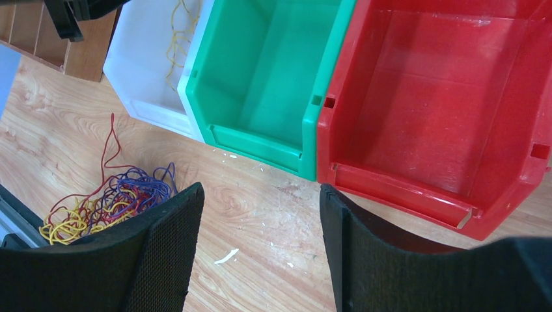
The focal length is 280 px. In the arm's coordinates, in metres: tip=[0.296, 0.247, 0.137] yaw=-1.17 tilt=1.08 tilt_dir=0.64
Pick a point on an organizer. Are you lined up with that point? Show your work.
Organizer: at (433, 123)
Spot straight below the gripper: (320, 195)
Offset right in the image ≈ 0.098 m
Offset up in the image ≈ 0.059 m
Image right, in the arm's axes = (cos(yaw), sin(yaw)) = (cos(-1.17), sin(-1.17)) = (0.390, -0.921)
Image up, in the arm's axes = (-sin(yaw), cos(yaw)) = (0.921, 0.390)
Move = offset right × image right + offset up × image up = 0.098 × (0.390, -0.921) + 0.059 × (0.921, 0.390) = (0.093, -0.067) m
New position = tip + move = (0.296, 0.247) + (0.093, -0.067) = (0.389, 0.180) m
Length of the move = √(0.093² + (-0.067)²) = 0.115 m
Lined up (within 0.02 m)? 0.115 ≥ 0.02, so no
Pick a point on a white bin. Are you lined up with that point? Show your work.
White bin: at (137, 66)
Spot straight below the gripper: (320, 195)
Offset right in the image ≈ -0.192 m
Offset up in the image ≈ 0.143 m
Image right, in the arm's axes = (cos(yaw), sin(yaw)) = (cos(-1.17), sin(-1.17)) = (0.390, -0.921)
Image up, in the arm's axes = (-sin(yaw), cos(yaw)) = (0.921, 0.390)
Move = offset right × image right + offset up × image up = -0.192 × (0.390, -0.921) + 0.143 × (0.921, 0.390) = (0.057, 0.233) m
New position = tip + move = (0.296, 0.247) + (0.057, 0.233) = (0.353, 0.480) m
Length of the move = √(0.057² + 0.233²) = 0.240 m
Lined up (within 0.02 m)? 0.240 ≥ 0.02, so no
